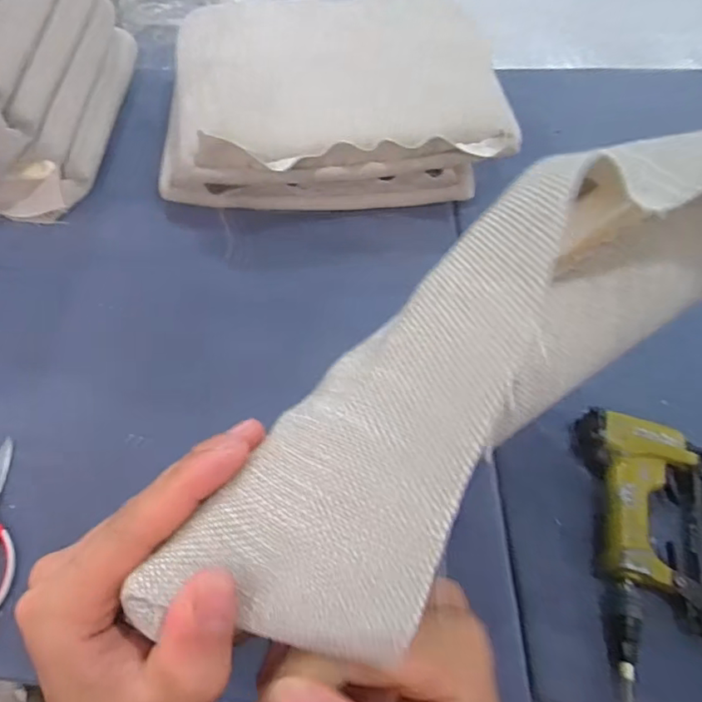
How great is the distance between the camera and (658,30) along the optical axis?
171.7 cm

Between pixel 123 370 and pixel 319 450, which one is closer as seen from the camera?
pixel 319 450

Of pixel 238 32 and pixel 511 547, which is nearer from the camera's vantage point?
pixel 511 547

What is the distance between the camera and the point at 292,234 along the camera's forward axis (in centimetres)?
79.4

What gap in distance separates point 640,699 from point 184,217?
0.775 metres

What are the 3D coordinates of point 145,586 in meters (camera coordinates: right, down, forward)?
(-0.070, 0.080, 0.169)

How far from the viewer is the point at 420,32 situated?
913 mm

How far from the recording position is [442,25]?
940mm

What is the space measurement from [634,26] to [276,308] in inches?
58.94

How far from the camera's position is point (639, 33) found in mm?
1687

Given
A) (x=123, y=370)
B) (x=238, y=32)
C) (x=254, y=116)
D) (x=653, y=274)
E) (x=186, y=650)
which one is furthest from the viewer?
(x=238, y=32)

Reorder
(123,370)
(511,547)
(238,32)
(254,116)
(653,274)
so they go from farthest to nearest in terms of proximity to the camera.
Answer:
1. (238,32)
2. (254,116)
3. (123,370)
4. (511,547)
5. (653,274)

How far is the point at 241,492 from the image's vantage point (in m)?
0.189

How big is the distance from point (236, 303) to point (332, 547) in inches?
23.54

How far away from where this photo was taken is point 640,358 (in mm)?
965

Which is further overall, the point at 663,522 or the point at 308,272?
the point at 308,272

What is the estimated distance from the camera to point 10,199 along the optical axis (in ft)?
2.636

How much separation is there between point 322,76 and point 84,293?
459 mm

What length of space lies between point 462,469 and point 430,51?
850 mm

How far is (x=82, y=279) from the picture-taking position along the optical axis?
0.721 m

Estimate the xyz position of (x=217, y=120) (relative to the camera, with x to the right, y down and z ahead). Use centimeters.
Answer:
(-18.7, -30.2, 73.5)

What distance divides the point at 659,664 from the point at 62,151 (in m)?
0.942

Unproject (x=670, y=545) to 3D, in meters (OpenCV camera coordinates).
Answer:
(0.307, 0.200, 0.618)
